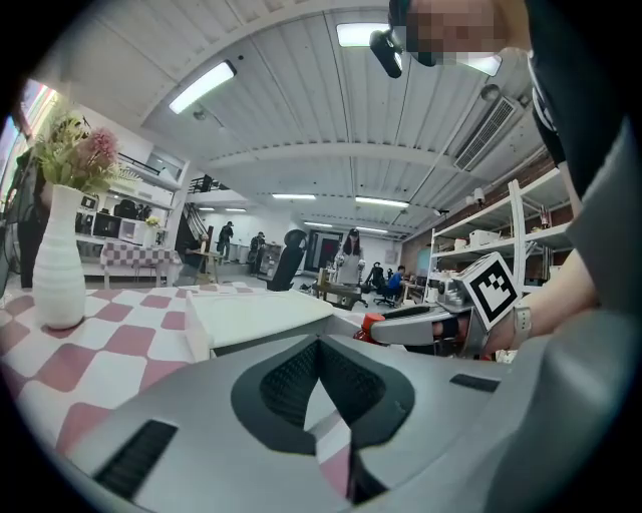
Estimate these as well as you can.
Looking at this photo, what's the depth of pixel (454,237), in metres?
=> 2.494 m
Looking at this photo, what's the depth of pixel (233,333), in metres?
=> 0.145 m
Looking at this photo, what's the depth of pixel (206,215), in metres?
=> 4.758 m
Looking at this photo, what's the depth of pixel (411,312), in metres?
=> 0.211 m
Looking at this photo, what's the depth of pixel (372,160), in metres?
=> 2.478 m
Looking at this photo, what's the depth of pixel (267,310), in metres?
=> 0.240 m
